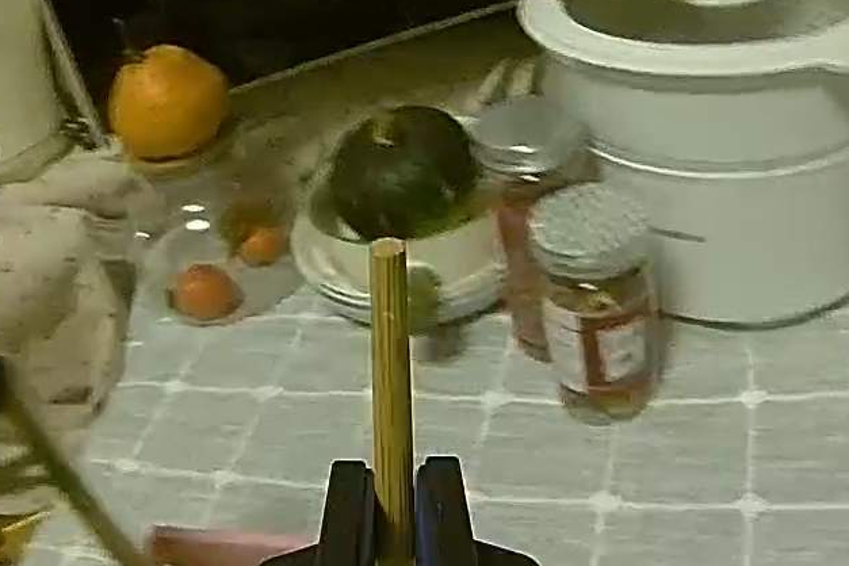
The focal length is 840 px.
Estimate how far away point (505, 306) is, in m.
0.534
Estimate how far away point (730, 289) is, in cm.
43.7
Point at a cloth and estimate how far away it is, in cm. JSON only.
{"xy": [802, 473], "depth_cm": 37.3}
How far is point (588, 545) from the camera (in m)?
0.379
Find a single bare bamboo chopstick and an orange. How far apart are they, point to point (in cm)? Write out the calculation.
Single bare bamboo chopstick: pixel (392, 351), depth ≈ 12.6 cm
Orange: pixel (168, 98), depth ≈ 50.5 cm
Offset in the image plane ≈ 19.0 cm
Depth offset = 50.5 - 12.6 = 37.9 cm
Distance = √(offset in the image plane² + depth offset²) = √(19.0² + 37.9²) = 42.4 cm
